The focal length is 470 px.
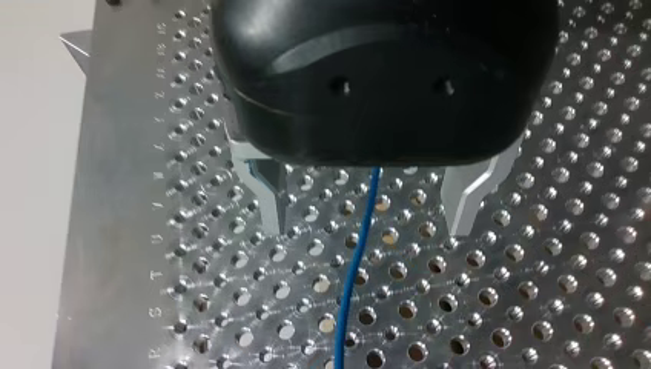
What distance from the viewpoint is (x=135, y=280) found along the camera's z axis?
0.242 meters

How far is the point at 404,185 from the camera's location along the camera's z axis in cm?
26.2

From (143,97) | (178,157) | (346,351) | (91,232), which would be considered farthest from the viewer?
(143,97)

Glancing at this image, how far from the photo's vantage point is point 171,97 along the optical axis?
0.979 ft

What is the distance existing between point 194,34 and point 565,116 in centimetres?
24.7

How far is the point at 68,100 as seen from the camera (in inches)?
11.94

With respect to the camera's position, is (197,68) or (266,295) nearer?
(266,295)

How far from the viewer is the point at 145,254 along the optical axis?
0.249 m

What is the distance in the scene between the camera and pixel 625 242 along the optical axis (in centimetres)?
24.0

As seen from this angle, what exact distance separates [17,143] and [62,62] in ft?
0.220

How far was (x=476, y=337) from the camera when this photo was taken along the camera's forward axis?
0.221 meters

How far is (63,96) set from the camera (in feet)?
1.001

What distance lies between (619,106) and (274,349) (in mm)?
243

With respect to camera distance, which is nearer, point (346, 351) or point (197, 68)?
point (346, 351)

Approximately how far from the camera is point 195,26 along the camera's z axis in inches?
12.89

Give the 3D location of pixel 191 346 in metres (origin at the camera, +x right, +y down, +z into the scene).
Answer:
(-0.066, 0.073, 0.225)

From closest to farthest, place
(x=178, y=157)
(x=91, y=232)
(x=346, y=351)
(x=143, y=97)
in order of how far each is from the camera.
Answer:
(x=346, y=351)
(x=91, y=232)
(x=178, y=157)
(x=143, y=97)

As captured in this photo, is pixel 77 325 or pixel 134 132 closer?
pixel 77 325

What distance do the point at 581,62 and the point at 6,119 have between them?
0.367 metres

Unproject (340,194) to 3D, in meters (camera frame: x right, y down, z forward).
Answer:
(0.006, 0.000, 0.260)

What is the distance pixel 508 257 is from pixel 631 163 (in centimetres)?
9.4

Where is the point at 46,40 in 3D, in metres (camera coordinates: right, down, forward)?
(-0.199, -0.108, 0.330)

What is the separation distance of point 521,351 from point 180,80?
255 millimetres
